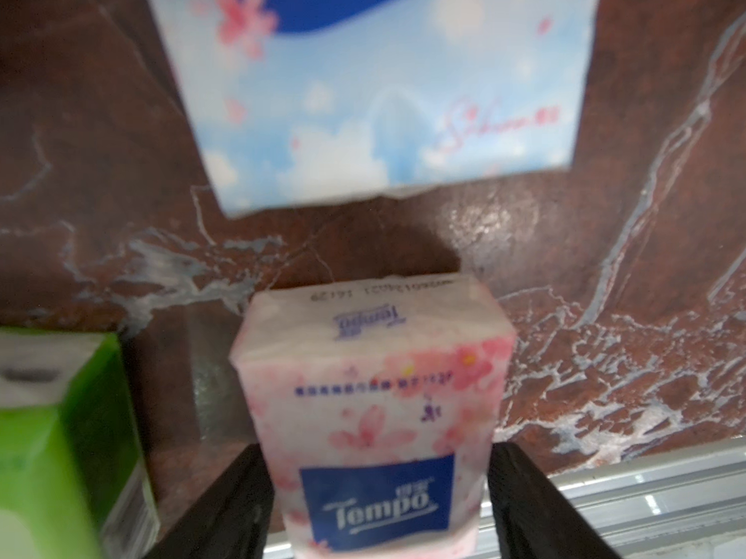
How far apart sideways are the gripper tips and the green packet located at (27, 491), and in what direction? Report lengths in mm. left by 65
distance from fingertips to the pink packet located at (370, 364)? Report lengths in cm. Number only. 5.0
